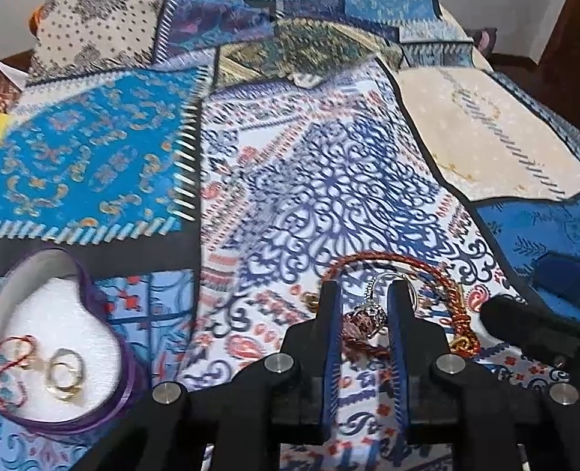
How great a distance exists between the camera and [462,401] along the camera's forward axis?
6.6cm

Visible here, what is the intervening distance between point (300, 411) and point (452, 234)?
0.141 meters

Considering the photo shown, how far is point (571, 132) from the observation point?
0.977 ft

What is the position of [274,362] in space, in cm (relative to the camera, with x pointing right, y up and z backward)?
(-0.5, -3.0, -8.5)

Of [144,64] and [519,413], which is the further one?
[144,64]

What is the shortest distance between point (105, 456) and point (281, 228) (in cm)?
13.7

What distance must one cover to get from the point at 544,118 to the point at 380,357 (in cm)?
31.5

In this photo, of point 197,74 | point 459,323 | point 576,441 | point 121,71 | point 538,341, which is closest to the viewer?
point 576,441

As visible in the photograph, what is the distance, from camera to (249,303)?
0.522 ft

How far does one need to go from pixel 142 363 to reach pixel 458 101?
13.49 inches

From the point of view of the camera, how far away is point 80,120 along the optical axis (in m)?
0.285

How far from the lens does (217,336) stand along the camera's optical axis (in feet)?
0.499

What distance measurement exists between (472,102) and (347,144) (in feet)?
0.649

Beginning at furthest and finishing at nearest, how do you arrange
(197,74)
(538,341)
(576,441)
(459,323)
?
(197,74) → (459,323) → (538,341) → (576,441)

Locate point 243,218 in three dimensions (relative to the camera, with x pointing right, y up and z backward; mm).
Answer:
(-28, 10, -222)

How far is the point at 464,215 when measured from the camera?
0.189 meters

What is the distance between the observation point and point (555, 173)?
0.795ft

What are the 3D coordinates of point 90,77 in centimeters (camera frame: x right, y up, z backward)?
(-30.1, 21.3, -44.3)

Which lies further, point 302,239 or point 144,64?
point 144,64

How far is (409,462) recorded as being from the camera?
0.351 feet

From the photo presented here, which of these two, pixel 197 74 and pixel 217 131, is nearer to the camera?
pixel 217 131

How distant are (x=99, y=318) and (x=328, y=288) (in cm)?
11.5

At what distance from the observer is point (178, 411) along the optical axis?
7.1cm
